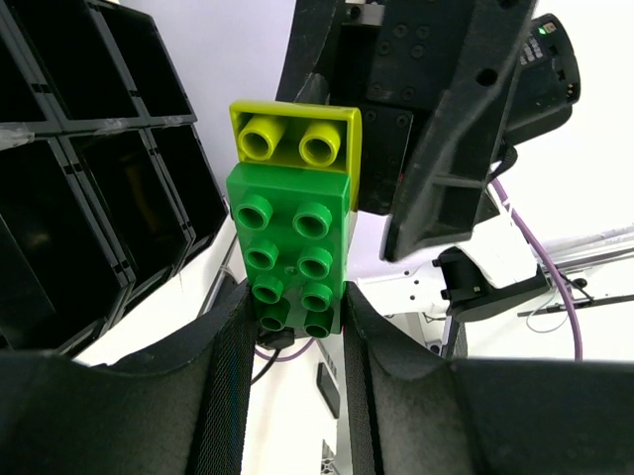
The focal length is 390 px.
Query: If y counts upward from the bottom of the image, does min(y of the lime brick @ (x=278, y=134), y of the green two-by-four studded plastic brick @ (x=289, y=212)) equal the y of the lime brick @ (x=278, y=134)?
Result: no
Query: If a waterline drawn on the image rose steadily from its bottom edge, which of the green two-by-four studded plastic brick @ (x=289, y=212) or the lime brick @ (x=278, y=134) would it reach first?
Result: the green two-by-four studded plastic brick
